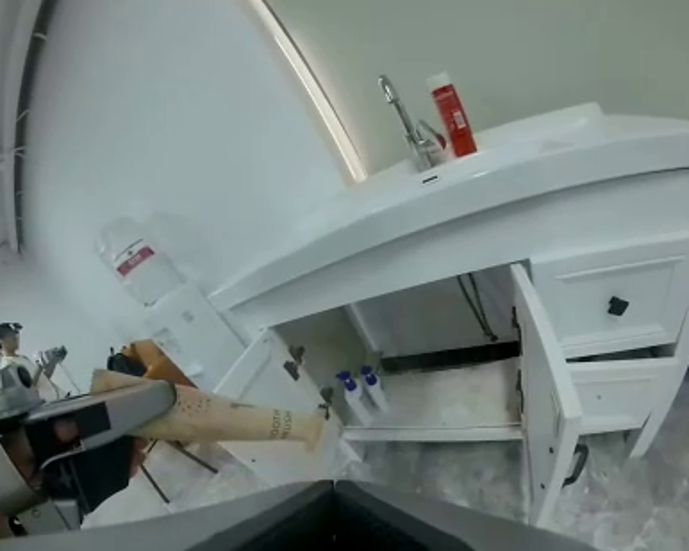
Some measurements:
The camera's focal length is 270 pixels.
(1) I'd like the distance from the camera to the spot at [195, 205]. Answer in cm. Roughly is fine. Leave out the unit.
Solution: 117
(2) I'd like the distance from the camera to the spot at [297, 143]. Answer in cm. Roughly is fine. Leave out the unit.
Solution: 93
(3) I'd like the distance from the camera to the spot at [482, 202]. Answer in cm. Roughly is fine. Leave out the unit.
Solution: 36
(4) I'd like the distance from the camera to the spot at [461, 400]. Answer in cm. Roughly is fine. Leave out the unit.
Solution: 70
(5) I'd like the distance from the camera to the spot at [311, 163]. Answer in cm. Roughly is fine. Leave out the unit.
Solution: 95
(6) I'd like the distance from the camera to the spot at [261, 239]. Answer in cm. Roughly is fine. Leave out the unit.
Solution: 116
